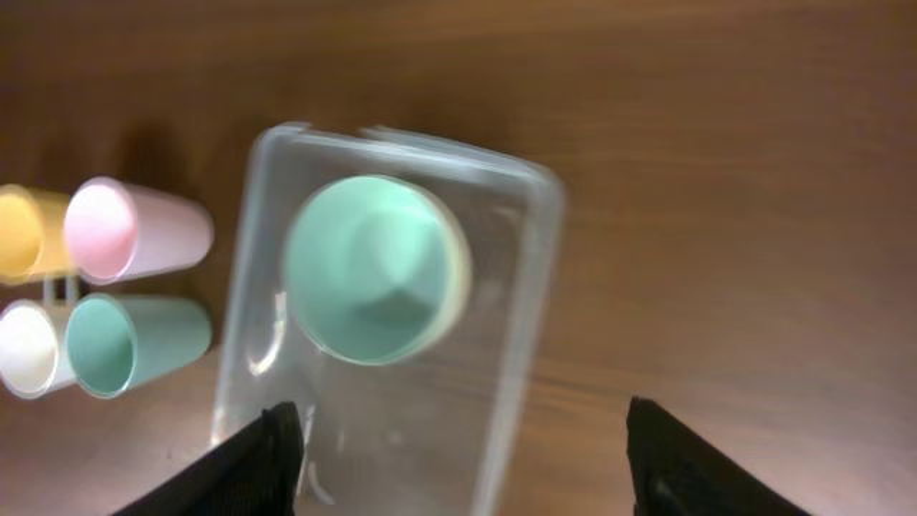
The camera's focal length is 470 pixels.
Euclidean distance to the container located at (409, 422) from fingertips:
29.4 centimetres
